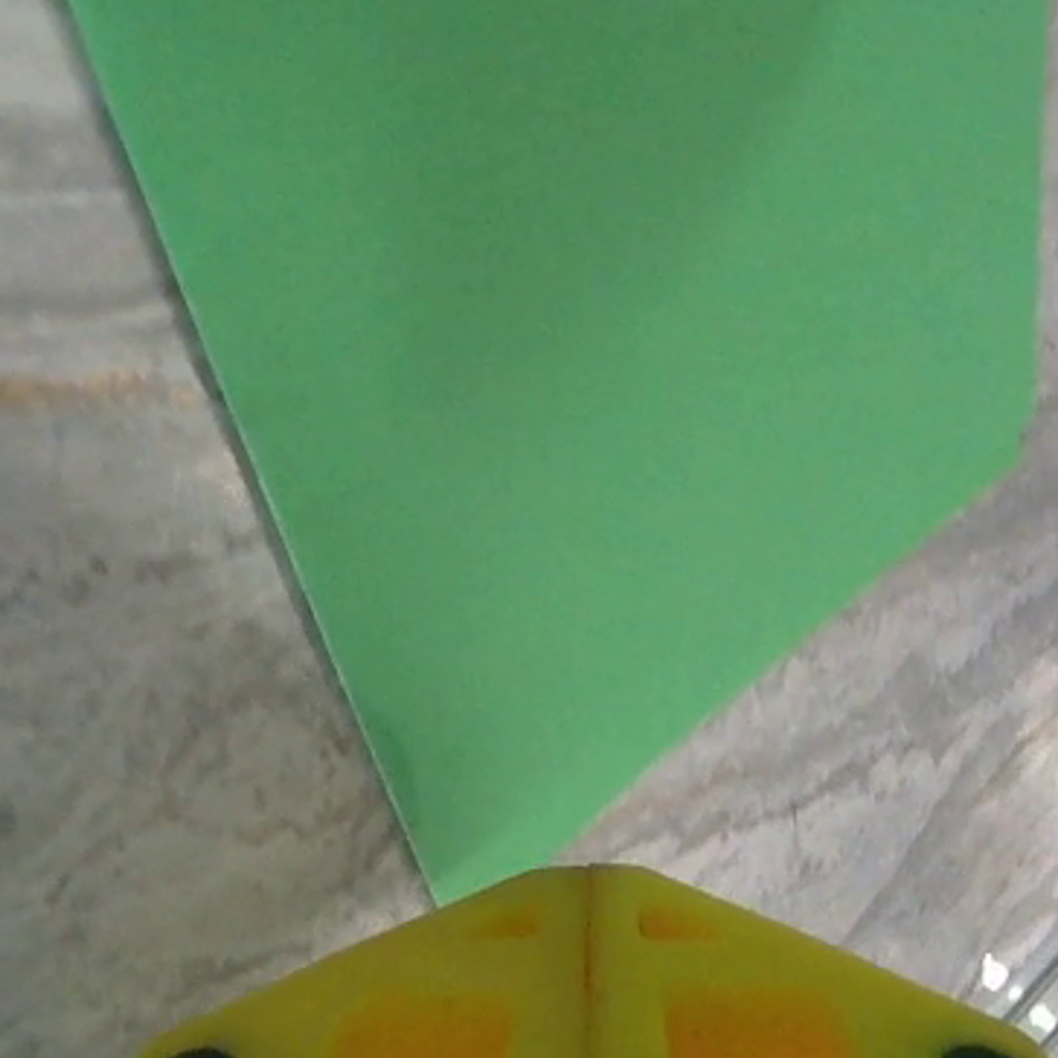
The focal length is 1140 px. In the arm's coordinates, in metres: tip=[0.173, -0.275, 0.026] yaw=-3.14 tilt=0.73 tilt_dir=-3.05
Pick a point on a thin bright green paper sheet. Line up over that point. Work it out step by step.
Thin bright green paper sheet: at (585, 146)
Going straight down, the gripper lands at: (468, 842)
Gap right in the picture ~ 0.012 m
Gap up in the picture ~ 0.060 m
Picture right, in the arm's axes = (cos(yaw), sin(yaw)) = (cos(-3.14), sin(-3.14)) = (-1.000, -0.002)
Picture up, in the arm's axes = (-sin(yaw), cos(yaw)) = (0.002, -1.000)
Move = gap right * picture right + gap up * picture up = 0.012 * (-1.000, -0.002) + 0.060 * (0.002, -1.000) = (-0.012, -0.060) m
Target = tip + move = (0.173, -0.275) + (-0.012, -0.060) = (0.161, -0.335) m
Distance to move = sqrt((-0.012)**2 + (-0.060)**2) = 0.061 m
Lined up before moving (within 0.02 m)? 0.061 >= 0.02, so no
